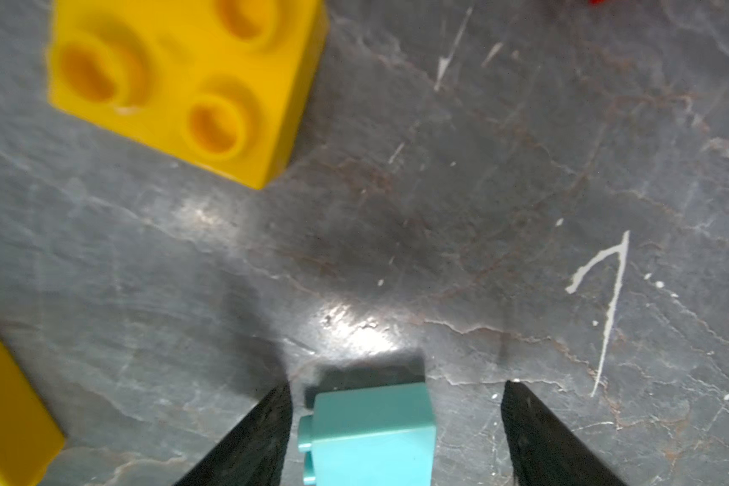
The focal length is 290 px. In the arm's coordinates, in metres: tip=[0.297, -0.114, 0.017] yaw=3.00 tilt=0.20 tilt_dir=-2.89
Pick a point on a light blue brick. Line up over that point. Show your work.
Light blue brick: at (370, 439)
Where the gripper would land: (398, 404)
Error right in the image ≈ -0.010 m
Error up in the image ≈ 0.001 m
Image right, in the arm's axes = (cos(yaw), sin(yaw)) = (cos(3.00), sin(3.00)) = (-0.990, 0.141)
Image up, in the arm's axes = (-sin(yaw), cos(yaw)) = (-0.141, -0.990)
Move = error right · image right + error up · image up = -0.010 · (-0.990, 0.141) + 0.001 · (-0.141, -0.990) = (0.010, -0.002) m
Goal = tip + move = (0.297, -0.114) + (0.010, -0.002) = (0.307, -0.116) m
Distance to move = √(0.010² + (-0.002)²) = 0.010 m
Lined up to begin with (within 0.02 m)? 0.010 < 0.02, so yes
